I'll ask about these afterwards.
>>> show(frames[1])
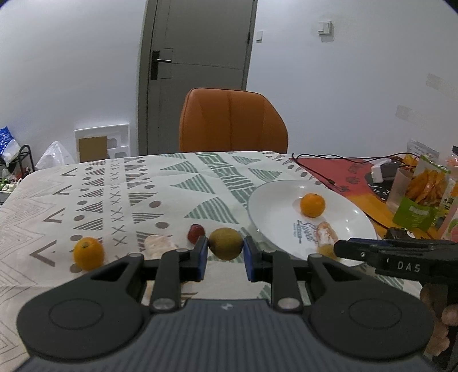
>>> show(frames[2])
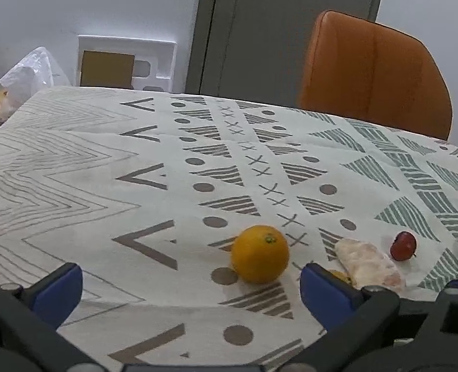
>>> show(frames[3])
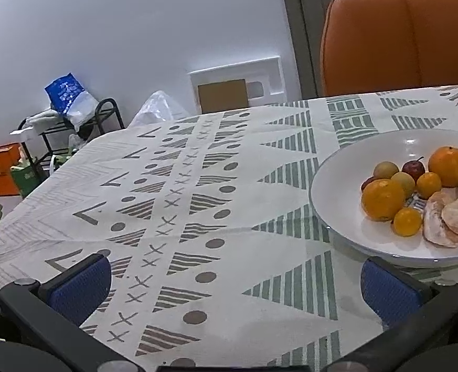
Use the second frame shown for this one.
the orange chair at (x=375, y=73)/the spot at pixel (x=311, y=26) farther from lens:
the spot at pixel (x=311, y=26)
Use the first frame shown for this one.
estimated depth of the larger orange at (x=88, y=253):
19 centimeters
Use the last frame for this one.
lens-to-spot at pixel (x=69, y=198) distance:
53 centimeters
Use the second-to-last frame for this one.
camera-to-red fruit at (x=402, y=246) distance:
28 centimeters
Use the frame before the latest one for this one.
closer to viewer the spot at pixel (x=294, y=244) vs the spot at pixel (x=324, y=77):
the spot at pixel (x=294, y=244)
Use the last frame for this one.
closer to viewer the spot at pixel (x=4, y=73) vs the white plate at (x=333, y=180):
the white plate at (x=333, y=180)
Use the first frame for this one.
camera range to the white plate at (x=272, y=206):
34 centimeters
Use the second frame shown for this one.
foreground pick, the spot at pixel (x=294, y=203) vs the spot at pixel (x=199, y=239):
the spot at pixel (x=199, y=239)
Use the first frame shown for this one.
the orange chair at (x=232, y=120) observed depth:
82 centimeters
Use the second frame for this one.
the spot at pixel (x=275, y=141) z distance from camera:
42 centimeters
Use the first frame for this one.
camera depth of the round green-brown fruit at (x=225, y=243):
14 centimeters
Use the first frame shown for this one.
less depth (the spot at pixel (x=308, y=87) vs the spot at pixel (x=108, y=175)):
the spot at pixel (x=108, y=175)
